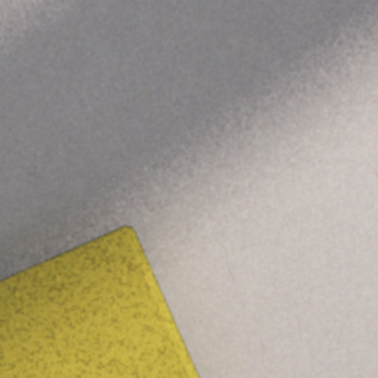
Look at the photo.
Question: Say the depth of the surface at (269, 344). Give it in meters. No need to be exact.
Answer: roughly 0.25 m

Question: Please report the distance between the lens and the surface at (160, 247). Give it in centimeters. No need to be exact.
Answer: roughly 25 cm

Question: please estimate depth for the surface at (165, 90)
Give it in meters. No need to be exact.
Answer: roughly 0.25 m

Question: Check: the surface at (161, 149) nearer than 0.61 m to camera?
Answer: yep

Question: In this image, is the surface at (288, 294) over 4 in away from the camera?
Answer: yep

